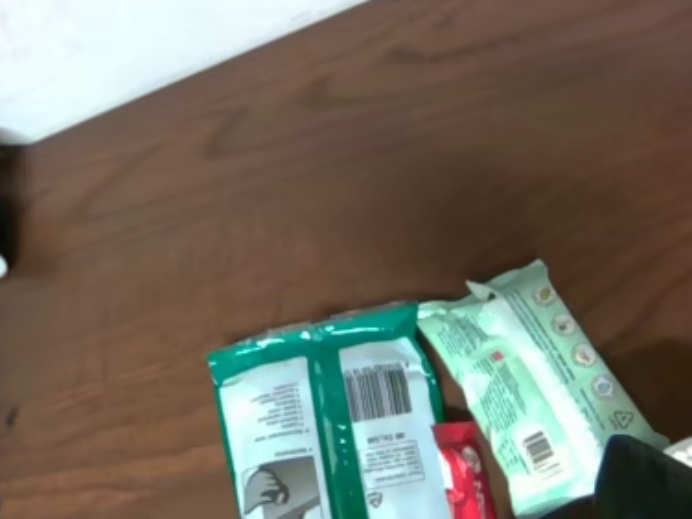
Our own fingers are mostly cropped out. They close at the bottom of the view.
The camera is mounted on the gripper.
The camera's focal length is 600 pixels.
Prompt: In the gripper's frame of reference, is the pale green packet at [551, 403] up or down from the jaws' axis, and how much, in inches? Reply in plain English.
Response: The up/down move of the end effector in its own frame that lines it up with the pale green packet at [551, 403] is 4.9 inches down.

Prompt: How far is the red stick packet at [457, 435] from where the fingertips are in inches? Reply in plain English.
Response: Around 10.4 inches to the red stick packet at [457, 435].

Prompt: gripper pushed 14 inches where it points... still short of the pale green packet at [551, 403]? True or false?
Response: false

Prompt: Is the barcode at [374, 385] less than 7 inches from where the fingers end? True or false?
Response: false

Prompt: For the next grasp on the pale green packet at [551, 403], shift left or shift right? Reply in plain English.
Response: The pale green packet at [551, 403]? right.

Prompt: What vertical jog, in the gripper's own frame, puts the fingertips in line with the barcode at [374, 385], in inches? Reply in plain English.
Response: In gripper coordinates, the vertical correction needed to align with the barcode at [374, 385] is 5.3 inches down.

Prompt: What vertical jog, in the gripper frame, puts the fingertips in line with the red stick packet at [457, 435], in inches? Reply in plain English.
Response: The up/down offset of the red stick packet at [457, 435] from the tool axis, in the gripper's frame, is 5.9 inches down.

